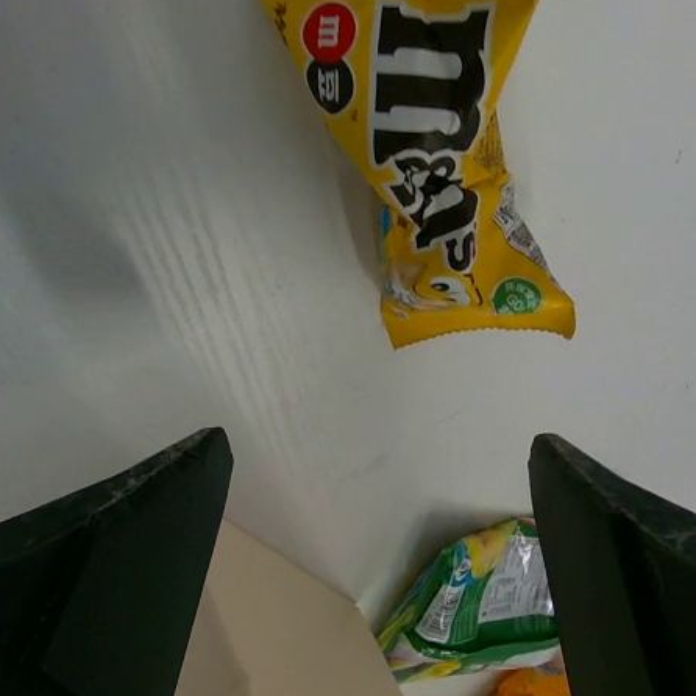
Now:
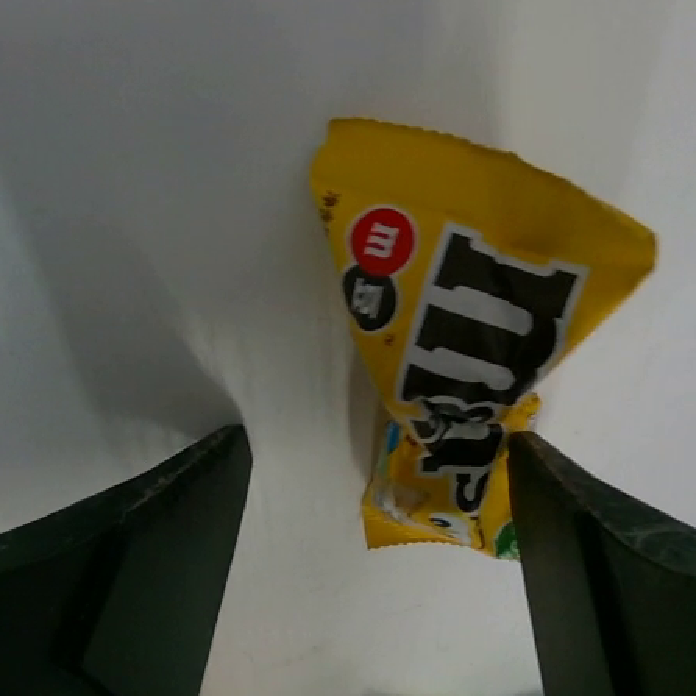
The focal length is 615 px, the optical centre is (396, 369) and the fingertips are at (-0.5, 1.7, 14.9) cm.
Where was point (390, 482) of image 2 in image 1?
[392, 262]
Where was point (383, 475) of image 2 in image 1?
[385, 258]
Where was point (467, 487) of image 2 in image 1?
[455, 249]
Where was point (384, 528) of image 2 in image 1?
[405, 326]
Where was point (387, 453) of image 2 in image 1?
[384, 237]
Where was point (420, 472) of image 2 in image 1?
[416, 249]
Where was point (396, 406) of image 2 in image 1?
[374, 174]
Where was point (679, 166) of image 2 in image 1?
out of view
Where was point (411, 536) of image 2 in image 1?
[432, 329]
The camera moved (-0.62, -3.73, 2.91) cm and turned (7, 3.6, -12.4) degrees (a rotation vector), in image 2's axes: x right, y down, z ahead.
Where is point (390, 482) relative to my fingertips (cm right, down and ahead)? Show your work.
In image 1: (392, 262)
Lens distortion: small
With the camera's turn undone = (392, 262) rotated by (-7, -3.6, 12.4) degrees = (369, 335)
Shift in y = 335 - 482 = -147 px
Pixels from centre = 335 - 369 = -34 px
Depth = (focal length · move down - pixels from centre · move ahead) / shift = (615 · (-3.73) - (-34) · 2.91) / (-147) = (-2293.95 - (-98.94)) / (-147) = -2195.01 / (-147) = 14.9 cm
Right of the camera = (x - centre x) · depth / focal length = (390 - 396) · 14.9 / 615 = -0.1 cm
Down from the camera = (y - centre y) · depth / focal length = (482 - 369) · 14.9 / 615 = 2.7 cm
Offset = (right, down, depth) - fingertips = (-0.1, 2.7, 14.9) - (-0.5, 1.7, 14.9) = (0.4, 1.0, 0.0) cm
If I closed now, would that point be between the fingertips? yes
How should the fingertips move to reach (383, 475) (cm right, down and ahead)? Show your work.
In image 1: (385, 258)
Lens distortion: small
With the camera's turn undone = (385, 258) rotated by (-7, -3.6, 12.4) degrees = (363, 330)
Shift in y = 330 - 475 = -145 px
Pixels from centre = 330 - 369 = -39 px
Depth = (focal length · move down - pixels from centre · move ahead) / shift = (615 · (-3.73) - (-39) · 2.91) / (-145) = (-2293.95 - (-113.49)) / (-145) = -2180.46 / (-145) = 15.0 cm
Right of the camera = (x - centre x) · depth / focal length = (383 - 396) · 15.0 / 615 = -0.3 cm
Down from the camera = (y - centre y) · depth / focal length = (475 - 369) · 15.0 / 615 = 2.6 cm
Offset = (right, down, depth) - fingertips = (-0.3, 2.6, 15.0) - (-0.5, 1.7, 14.9) = (0.2, 0.9, 0.1) cm
If I closed now, would that point be between the fingertips? yes
